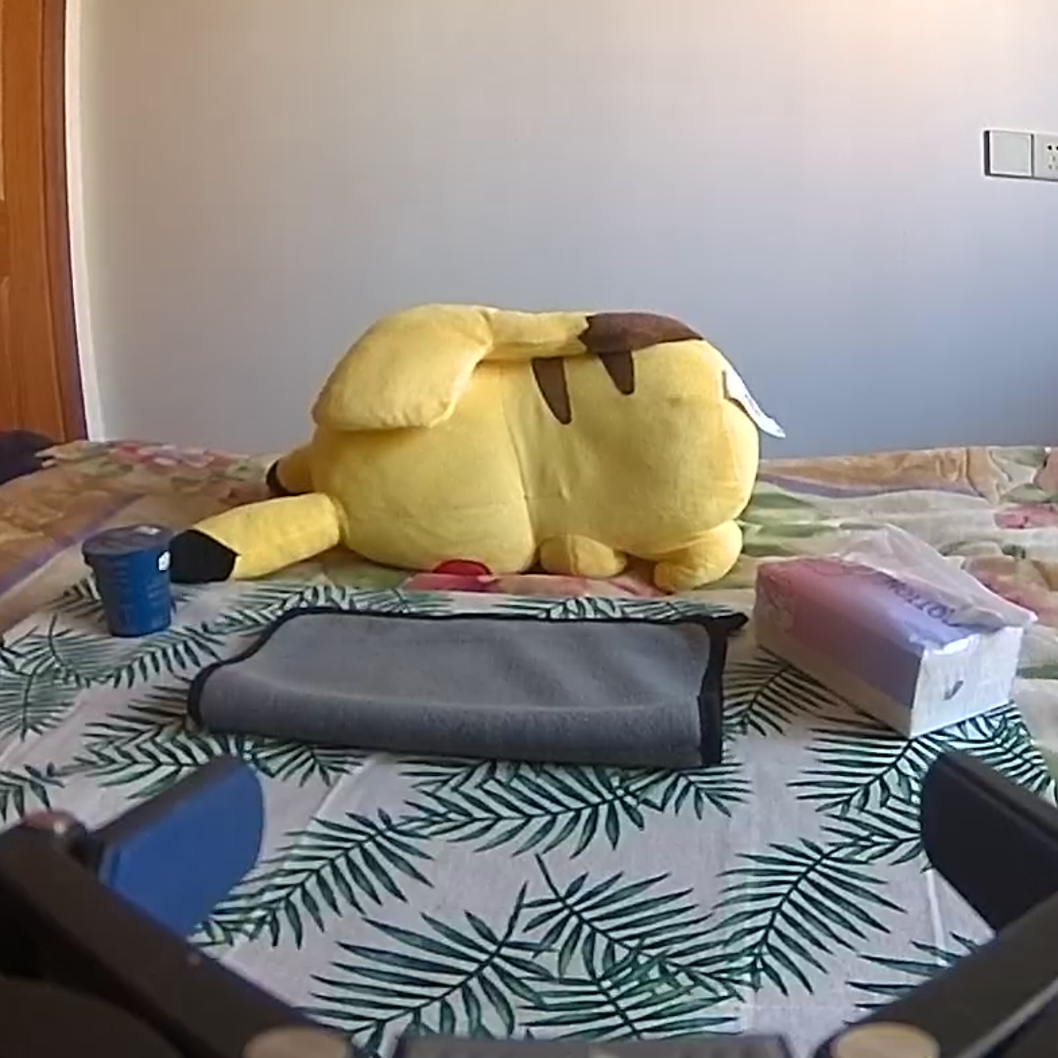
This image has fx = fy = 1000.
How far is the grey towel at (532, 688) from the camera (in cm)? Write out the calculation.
Real size: about 29.2 cm
Edges: (193, 685), (721, 690)
Apparent size = sqrt((721 - 193)^2 + (690 - 685)^2) = 528 px
Depth = focal length * real size / apparent size = 1000 * 29.2 / 528 = 55.3 cm
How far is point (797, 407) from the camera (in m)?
1.763
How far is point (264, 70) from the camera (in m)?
1.710
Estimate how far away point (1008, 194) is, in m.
1.583
